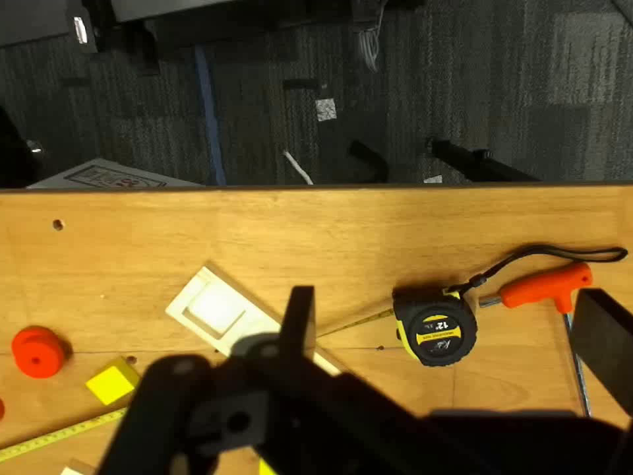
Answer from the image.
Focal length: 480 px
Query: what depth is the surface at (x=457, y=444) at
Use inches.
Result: Approximately 3.0in.
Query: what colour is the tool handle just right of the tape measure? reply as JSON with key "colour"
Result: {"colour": "orange-red"}
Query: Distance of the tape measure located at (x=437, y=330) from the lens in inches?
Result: It's roughly 15.1in from the lens.
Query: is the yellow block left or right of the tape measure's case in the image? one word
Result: Left
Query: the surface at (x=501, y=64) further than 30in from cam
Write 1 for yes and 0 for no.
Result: 1
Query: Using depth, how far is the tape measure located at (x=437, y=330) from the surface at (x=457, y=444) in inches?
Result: My estimate is 12.6in.
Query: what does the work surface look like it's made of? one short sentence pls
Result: It looks like it's made of wood.
